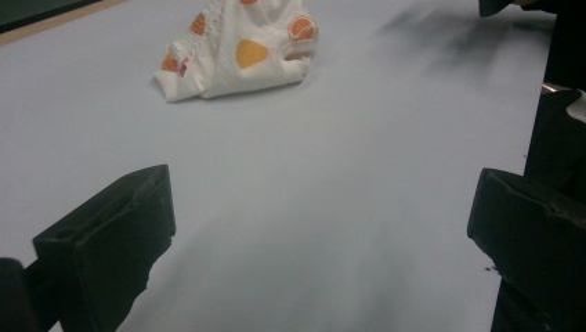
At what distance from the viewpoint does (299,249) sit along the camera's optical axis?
0.162 meters

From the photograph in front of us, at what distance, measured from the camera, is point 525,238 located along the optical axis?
69mm

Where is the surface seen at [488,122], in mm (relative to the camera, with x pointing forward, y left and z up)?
(234, -154, 35)

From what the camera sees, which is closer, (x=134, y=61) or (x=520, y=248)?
(x=520, y=248)

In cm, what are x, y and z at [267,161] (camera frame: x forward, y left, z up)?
(20.7, 1.8, 0.4)

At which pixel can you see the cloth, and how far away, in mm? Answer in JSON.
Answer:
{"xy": [238, 47], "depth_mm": 244}

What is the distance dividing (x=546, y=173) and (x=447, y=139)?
0.236ft

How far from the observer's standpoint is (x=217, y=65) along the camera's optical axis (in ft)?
0.797

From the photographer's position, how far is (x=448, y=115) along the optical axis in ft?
0.786

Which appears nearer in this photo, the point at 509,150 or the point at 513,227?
the point at 513,227

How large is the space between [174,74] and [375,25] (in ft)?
0.776

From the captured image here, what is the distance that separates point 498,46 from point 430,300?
30.3cm

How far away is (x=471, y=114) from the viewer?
241mm

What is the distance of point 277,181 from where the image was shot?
0.195 meters

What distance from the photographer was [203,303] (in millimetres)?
144

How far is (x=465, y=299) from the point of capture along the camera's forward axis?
0.474 feet

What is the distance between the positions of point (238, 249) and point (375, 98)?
17.0 centimetres

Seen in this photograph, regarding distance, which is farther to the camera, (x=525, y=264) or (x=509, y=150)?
(x=509, y=150)
